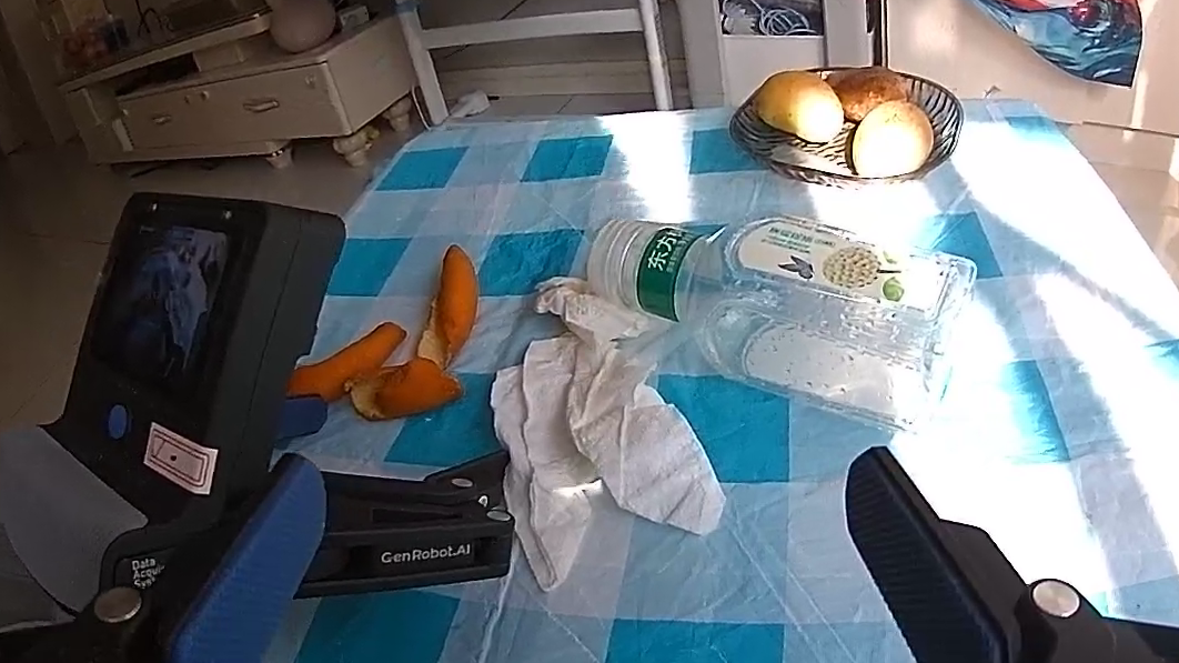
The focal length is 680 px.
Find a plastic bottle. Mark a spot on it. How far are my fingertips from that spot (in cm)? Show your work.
Where the fingertips would meet: at (591, 463), depth ~ 12.9 cm
Plastic bottle: at (792, 304), depth ~ 23.1 cm
Forward = object depth - fingertip depth = 23.1 - 12.9 = 10.2 cm
Right of the fingertips ~ 7.1 cm
Down from the fingertips ~ -2.6 cm
Total distance = sqrt(forward**2 + right**2 + down**2) = sqrt(10.2**2 + 7.1**2 + (-2.6)**2) = 12.7 cm
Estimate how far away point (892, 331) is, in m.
0.214
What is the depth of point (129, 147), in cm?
198.0
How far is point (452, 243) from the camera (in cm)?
39.9
